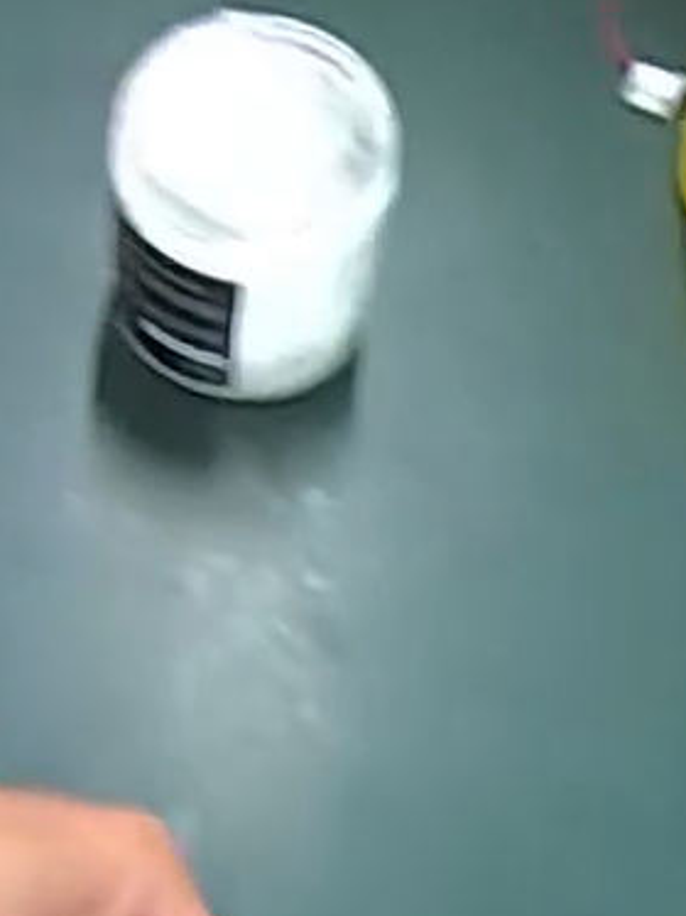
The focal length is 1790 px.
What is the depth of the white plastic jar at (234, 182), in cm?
49.6
